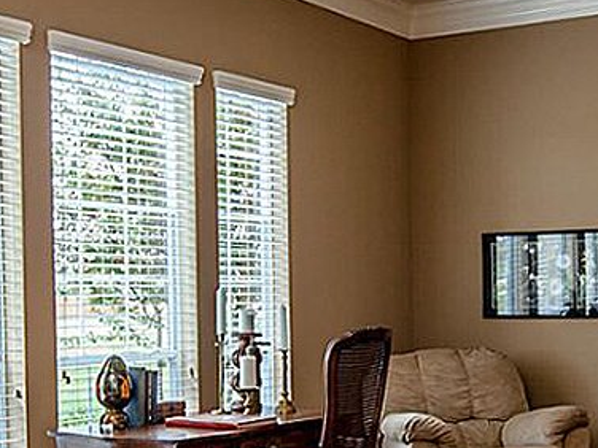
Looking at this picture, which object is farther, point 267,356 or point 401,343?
point 401,343

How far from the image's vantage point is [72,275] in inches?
200

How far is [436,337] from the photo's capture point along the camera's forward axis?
7298 millimetres

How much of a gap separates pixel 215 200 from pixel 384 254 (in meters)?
1.63

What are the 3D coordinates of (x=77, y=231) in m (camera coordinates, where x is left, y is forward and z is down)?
(0.91, 5.12, 0.04)

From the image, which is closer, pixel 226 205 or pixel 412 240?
pixel 226 205

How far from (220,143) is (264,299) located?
831 millimetres

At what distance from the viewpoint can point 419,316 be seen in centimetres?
740

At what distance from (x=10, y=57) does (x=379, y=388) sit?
192cm

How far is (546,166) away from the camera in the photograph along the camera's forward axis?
6939mm

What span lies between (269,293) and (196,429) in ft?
5.49

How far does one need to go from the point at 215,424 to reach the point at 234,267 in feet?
4.71

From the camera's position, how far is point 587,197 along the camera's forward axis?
677 centimetres

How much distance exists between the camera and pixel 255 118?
20.3ft

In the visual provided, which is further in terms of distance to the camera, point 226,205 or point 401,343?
point 401,343

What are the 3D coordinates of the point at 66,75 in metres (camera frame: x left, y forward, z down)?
(0.94, 5.11, -0.60)

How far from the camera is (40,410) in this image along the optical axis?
484 centimetres

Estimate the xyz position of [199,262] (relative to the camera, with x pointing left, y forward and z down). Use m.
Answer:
(0.46, 5.71, 0.19)

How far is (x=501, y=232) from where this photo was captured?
7.09m

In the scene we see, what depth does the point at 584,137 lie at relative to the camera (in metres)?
6.80

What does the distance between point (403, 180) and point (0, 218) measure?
10.5ft
